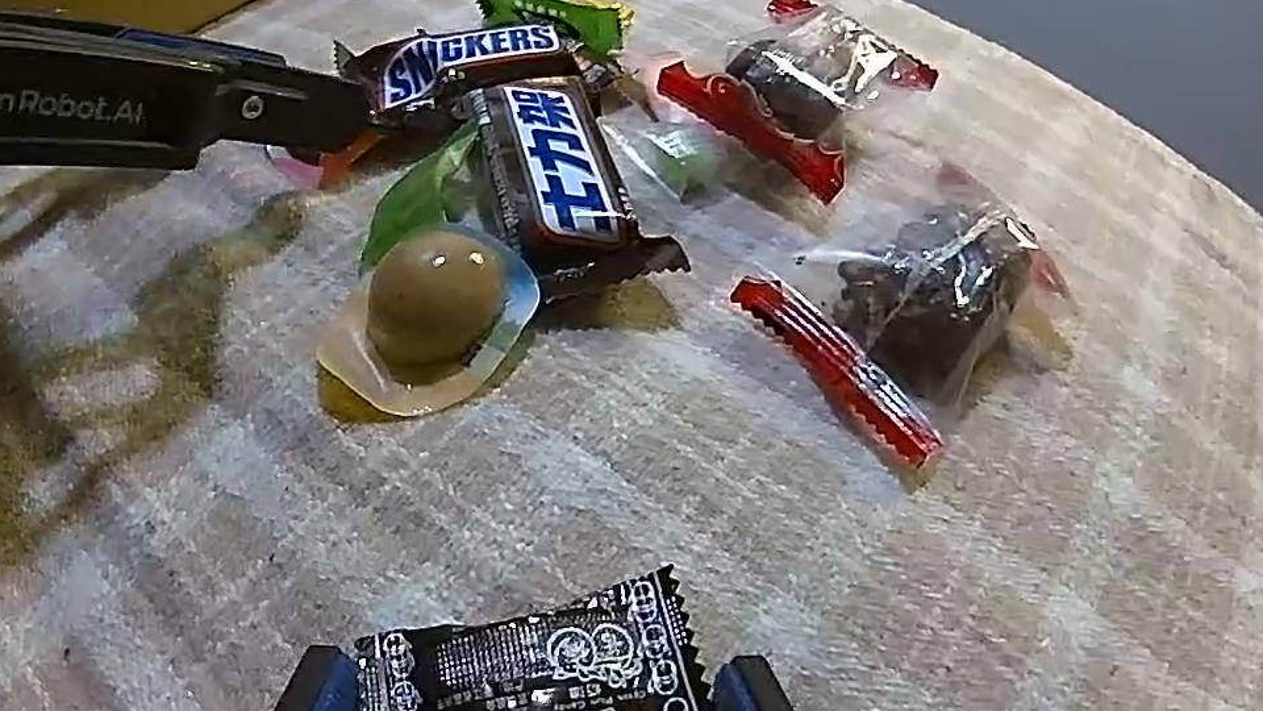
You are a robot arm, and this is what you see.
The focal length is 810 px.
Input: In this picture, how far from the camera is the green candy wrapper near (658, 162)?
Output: ~7.2 inches
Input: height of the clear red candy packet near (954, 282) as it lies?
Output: ~1.0 inches
